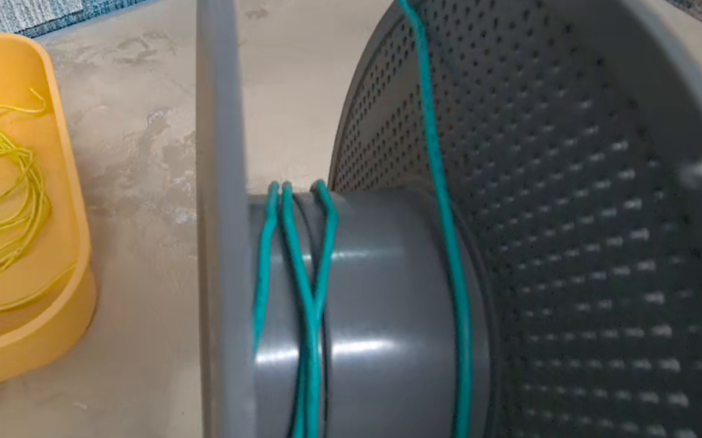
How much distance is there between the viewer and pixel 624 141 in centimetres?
8.4

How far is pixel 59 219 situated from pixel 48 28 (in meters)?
0.252

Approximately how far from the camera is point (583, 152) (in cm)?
9.0

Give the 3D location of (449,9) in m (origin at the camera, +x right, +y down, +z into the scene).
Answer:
(0.021, -0.045, 0.123)

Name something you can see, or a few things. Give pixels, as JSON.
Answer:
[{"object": "spool", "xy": [367, 334]}, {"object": "teal cable", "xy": [429, 108]}]

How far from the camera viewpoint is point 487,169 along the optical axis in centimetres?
11.0

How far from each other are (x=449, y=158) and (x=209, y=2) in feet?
0.233

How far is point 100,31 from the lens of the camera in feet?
1.443

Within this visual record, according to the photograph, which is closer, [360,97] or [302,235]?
[302,235]

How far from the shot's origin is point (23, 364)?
24.3 cm

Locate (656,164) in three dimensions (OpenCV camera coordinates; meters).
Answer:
(0.040, -0.007, 0.080)

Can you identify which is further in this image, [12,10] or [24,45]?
[12,10]

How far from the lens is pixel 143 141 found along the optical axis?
1.232ft

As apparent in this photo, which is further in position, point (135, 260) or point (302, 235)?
point (135, 260)

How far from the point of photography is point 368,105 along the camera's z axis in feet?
0.528

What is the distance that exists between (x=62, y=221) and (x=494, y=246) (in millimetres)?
314

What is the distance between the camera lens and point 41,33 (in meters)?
0.453

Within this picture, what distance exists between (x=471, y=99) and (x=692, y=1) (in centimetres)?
64.8
